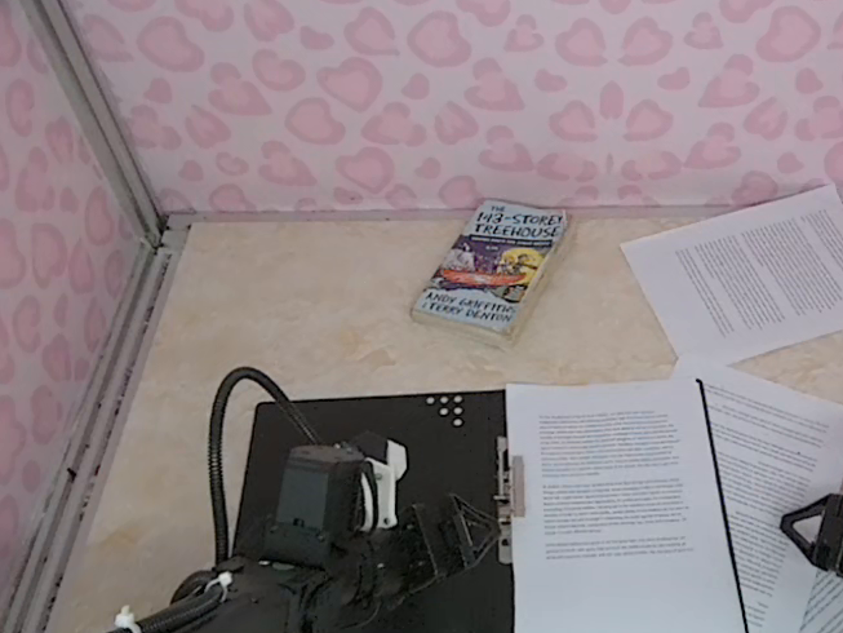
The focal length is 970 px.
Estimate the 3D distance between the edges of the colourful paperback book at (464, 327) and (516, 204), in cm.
18.6
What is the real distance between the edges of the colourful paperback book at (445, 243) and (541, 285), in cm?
13.9
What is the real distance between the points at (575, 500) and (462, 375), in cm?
20.2
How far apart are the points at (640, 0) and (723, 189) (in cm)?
30.1
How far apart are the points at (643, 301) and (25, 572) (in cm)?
71.7
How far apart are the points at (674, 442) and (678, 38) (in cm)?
44.9
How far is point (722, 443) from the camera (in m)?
1.017
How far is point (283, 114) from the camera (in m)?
1.156
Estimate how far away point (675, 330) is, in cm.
111.6
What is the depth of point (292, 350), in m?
1.105
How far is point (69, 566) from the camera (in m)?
0.962
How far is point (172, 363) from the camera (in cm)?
109.9
